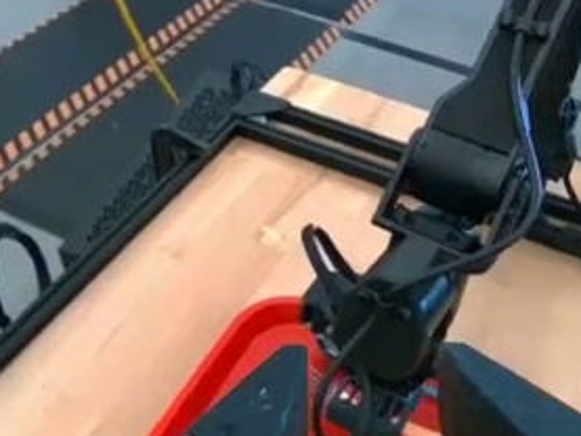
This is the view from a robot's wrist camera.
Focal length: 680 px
(1) The spot at (284, 202) is how far from the camera?
Solution: Roughly 0.82 metres.
(2) I'd like to know which is nearer the camera: the spot at (399, 28) or the spot at (200, 290).
Solution: The spot at (200, 290).
(3) In this image, which is closer: the spot at (447, 72) or the spot at (571, 244)?
Solution: The spot at (571, 244).
(4) Which sits further from the lens, the spot at (91, 49) or the spot at (72, 149)?
Solution: The spot at (91, 49).
(5) What's the length of the vector from the spot at (571, 244) to the spot at (200, 290)?
Solution: Roughly 0.42 metres.
